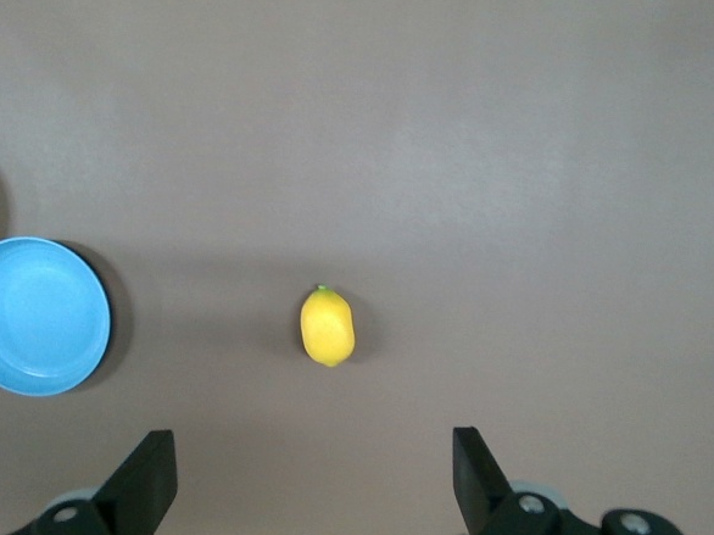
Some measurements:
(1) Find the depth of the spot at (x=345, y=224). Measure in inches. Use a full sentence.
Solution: From where the picture was taken, the spot at (x=345, y=224) is about 22.0 inches away.
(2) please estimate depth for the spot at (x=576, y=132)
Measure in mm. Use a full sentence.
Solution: The camera sees the spot at (x=576, y=132) at a depth of 538 millimeters.
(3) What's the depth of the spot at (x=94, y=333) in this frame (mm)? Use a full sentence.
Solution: From the lens, the spot at (x=94, y=333) is about 569 millimeters away.
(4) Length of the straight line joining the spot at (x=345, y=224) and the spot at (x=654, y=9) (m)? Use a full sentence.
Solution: The vector from the spot at (x=345, y=224) to the spot at (x=654, y=9) has a length of 0.418 meters.
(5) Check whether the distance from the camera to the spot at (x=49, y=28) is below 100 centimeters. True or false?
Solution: true
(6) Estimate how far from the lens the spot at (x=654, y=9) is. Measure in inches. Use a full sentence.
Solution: In camera coordinates, the spot at (x=654, y=9) has a depth of 20.5 inches.
